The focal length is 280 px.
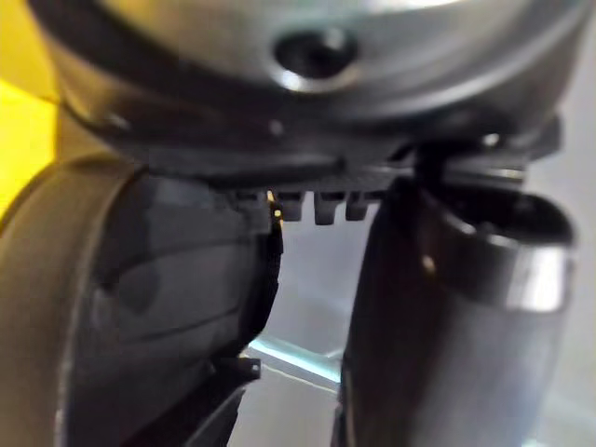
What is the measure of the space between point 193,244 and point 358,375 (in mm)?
85

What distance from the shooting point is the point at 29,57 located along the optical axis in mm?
114

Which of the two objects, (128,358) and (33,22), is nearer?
(33,22)

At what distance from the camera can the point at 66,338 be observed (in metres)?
0.083

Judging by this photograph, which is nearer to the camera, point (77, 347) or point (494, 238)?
point (494, 238)

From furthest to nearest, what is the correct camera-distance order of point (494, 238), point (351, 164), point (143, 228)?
point (143, 228) → point (351, 164) → point (494, 238)

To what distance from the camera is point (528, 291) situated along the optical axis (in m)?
0.041

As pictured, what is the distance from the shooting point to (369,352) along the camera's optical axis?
0.061 metres

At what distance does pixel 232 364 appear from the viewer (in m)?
0.159

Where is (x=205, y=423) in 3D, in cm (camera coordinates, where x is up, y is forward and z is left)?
(-8.0, 12.1, 4.5)

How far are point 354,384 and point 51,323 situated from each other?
0.297ft

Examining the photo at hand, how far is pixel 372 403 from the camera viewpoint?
6.1 centimetres

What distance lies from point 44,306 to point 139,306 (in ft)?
0.087

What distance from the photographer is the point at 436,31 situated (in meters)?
0.041

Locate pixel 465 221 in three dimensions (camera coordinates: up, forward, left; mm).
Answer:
(3, 44, -25)

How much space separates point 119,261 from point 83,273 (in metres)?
0.011

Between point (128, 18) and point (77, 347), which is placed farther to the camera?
point (77, 347)

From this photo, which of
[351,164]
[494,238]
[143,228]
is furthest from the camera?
[143,228]

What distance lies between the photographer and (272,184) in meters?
0.089

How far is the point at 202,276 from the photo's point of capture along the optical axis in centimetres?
12.5

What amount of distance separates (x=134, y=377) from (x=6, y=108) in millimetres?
125

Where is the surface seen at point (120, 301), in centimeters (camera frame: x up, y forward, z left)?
(-2.1, 9.4, 6.4)

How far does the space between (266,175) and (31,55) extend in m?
0.129
